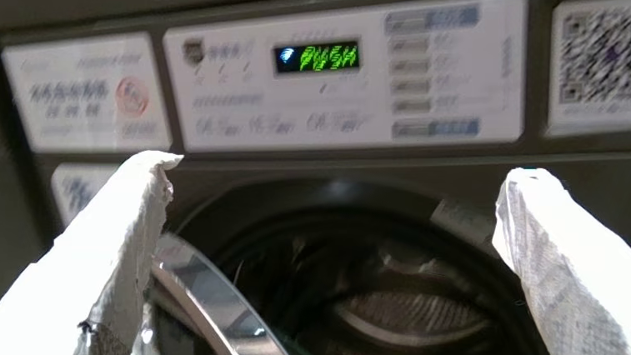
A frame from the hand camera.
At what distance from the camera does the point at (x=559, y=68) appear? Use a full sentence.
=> The picture puts the point at (x=559, y=68) at a depth of 371 mm.
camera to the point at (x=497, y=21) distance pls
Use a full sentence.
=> The range from the camera to the point at (x=497, y=21) is 366 mm.
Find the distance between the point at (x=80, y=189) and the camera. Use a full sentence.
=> Measured from the camera, the point at (x=80, y=189) is 526 mm away.
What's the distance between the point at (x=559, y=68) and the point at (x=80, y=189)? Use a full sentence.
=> Measured point to point, the point at (x=559, y=68) and the point at (x=80, y=189) are 433 mm apart.
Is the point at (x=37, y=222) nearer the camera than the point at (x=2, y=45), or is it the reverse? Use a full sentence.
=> Between the point at (x=37, y=222) and the point at (x=2, y=45), the lens is nearest to the point at (x=2, y=45).
